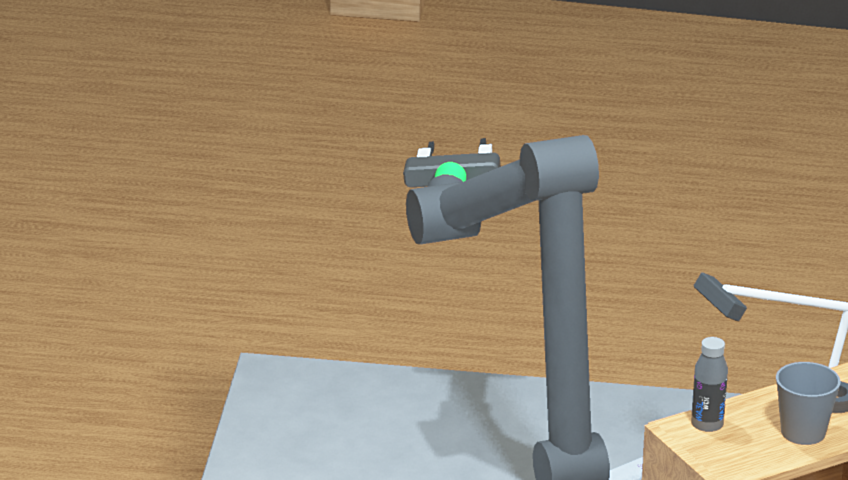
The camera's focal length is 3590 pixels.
Query: Please tell me the depth of the point at [722, 381] as seen from the camera. Tell me briefly.
Result: I'd say 4.78 metres.
Query: Calculate the distance from the cup located at [806, 401] to the bottle located at [710, 387]. Tell me briefly.
Result: Looks like 0.13 metres.
Query: Compare the depth of the point at [593, 356] and the cup located at [806, 401]. Which is farther? Tell me briefly.
Result: The point at [593, 356] is farther.
Query: So how far away from us is the bottle located at [710, 387] in this picture? Tell me briefly.
Result: The bottle located at [710, 387] sits about 4.78 metres away.
Query: Can you estimate how far the point at [410, 357] is from the point at [722, 381]? Tell me briefly.
Result: Estimated: 2.08 metres.
